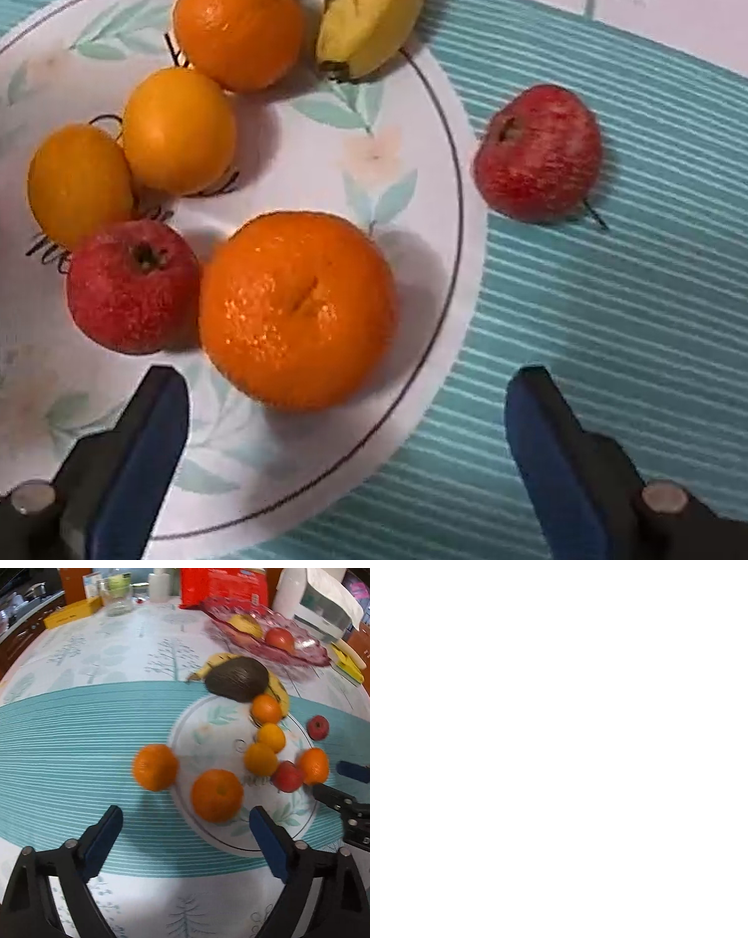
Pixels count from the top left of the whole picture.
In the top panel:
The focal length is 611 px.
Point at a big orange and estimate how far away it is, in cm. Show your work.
Pixel: (296, 310)
Endpoints: (298, 210), (298, 413)
Size in the image = 413 - 210 = 203 px
True size ≈ 4.4 cm
Distance = focal length · true size / size in the image = 611 · 4.4 / 203 = 13.2 cm
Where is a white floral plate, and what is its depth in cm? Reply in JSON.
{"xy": [26, 398], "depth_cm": 15.3}
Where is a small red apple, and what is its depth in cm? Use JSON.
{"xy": [132, 285], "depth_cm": 13.3}
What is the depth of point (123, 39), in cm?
20.1
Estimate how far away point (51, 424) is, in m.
0.150
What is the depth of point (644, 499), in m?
0.068
